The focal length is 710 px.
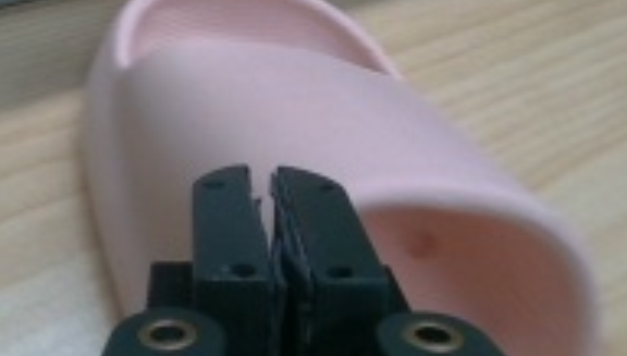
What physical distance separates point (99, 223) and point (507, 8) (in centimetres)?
22.4

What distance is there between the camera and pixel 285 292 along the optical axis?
88 millimetres

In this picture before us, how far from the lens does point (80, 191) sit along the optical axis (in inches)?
8.02

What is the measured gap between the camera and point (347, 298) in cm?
8.1

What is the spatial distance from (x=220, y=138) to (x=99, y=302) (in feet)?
0.245

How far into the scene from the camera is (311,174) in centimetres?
10.4

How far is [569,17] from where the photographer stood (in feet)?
1.140

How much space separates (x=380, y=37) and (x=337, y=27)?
61mm

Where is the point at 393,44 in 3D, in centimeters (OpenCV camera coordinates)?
(3.0, -5.3, 29.4)

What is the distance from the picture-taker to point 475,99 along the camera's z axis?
28.9cm

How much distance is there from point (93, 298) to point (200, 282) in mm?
119

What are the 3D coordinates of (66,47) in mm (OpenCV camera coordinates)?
(-84, -45, 237)

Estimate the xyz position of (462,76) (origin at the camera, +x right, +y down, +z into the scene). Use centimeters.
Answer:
(5.7, -3.9, 29.6)

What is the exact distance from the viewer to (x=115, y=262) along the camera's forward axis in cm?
17.7

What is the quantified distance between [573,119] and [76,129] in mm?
195

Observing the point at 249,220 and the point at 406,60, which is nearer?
the point at 249,220

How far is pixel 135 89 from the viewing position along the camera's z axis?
6.60 inches

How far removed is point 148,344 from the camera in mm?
69

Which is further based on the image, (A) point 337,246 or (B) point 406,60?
(B) point 406,60
